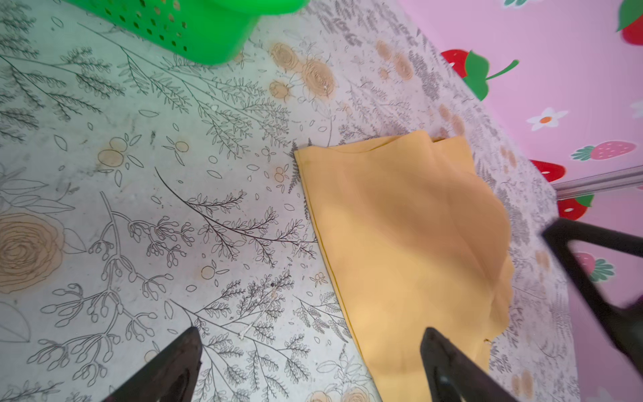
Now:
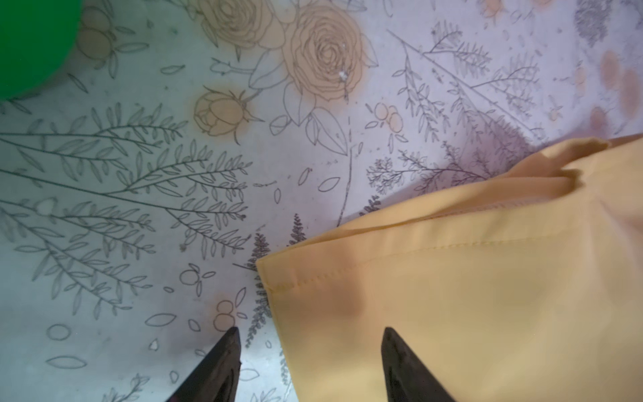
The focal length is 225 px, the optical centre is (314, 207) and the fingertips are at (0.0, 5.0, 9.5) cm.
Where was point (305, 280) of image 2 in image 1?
[317, 161]
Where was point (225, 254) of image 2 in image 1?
[280, 146]
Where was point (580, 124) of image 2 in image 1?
[435, 133]
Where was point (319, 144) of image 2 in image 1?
[317, 112]
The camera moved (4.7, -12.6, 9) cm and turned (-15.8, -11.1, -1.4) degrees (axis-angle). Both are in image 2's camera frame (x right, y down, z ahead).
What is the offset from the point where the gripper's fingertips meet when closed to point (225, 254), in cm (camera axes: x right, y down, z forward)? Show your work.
Same point in image 1: (280, 146)
Lens distortion: small
Corrected for the turn = (280, 146) rotated by (15.8, 11.1, 1.4) degrees = (325, 73)
Parallax in y = 73 - 254 = -181 px
Pixels from centre = 73 - 207 = -134 px
Depth = (focal length * move down - pixels from centre * move ahead) / parallax = (225 * (-12.6) - (-134) * 9) / (-181) = (-2835 - (-1206)) / (-181) = -1629 / (-181) = 9.0 cm
Right of the camera ≈ -3.5 cm
Down from the camera ≈ 1.7 cm
From the fingertips = (right, down, depth) - fingertips = (-3.5, 1.7, 9.0) - (0.0, 5.0, 9.5) = (-3.5, -3.3, -0.5) cm
Would the fingertips close on that exact spot? no
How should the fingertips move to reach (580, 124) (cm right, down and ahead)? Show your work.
Same point in image 1: (435, 133)
Lens distortion: small
Corrected for the turn = (435, 133) rotated by (15.8, 11.1, 1.4) degrees = (529, 41)
Parallax in y = 41 - 124 = -83 px
Pixels from centre = 41 - 207 = -166 px
Depth = (focal length * move down - pixels from centre * move ahead) / parallax = (225 * (-12.6) - (-166) * 9) / (-83) = (-2835 - (-1494)) / (-83) = -1341 / (-83) = 16.2 cm
Right of the camera ≈ 19.3 cm
Down from the camera ≈ -5.7 cm
From the fingertips = (right, down, depth) - fingertips = (19.3, -5.7, 16.2) - (0.0, 5.0, 9.5) = (19.3, -10.7, 6.7) cm
Would the fingertips close on that exact spot? no
